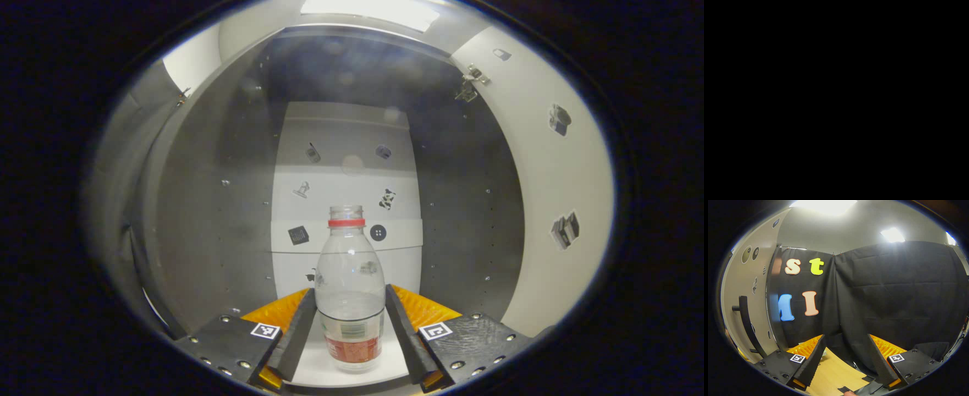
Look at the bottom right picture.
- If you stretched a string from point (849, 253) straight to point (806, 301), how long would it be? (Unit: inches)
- Around 31.2 inches.
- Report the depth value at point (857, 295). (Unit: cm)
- It's roughly 81.0 centimetres from the lens.
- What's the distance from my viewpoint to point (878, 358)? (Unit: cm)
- Roughly 7.2 centimetres.
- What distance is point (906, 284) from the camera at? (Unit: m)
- Close to 0.525 metres.
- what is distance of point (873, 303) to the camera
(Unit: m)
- The depth is 0.704 metres.
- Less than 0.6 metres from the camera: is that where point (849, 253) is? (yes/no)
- No
